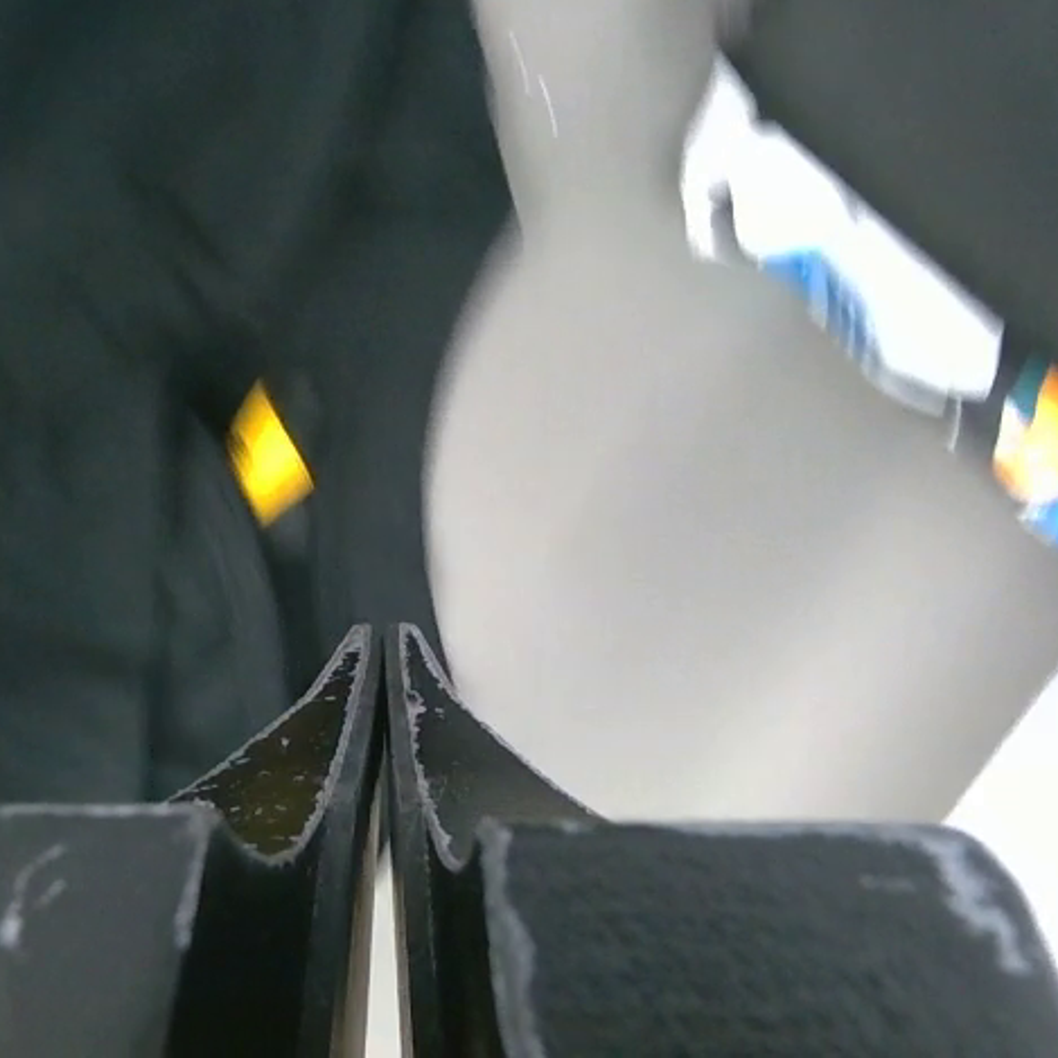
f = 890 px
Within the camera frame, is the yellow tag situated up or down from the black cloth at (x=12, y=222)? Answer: down
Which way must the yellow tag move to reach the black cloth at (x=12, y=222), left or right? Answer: left
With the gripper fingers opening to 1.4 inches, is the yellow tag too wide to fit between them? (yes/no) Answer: no
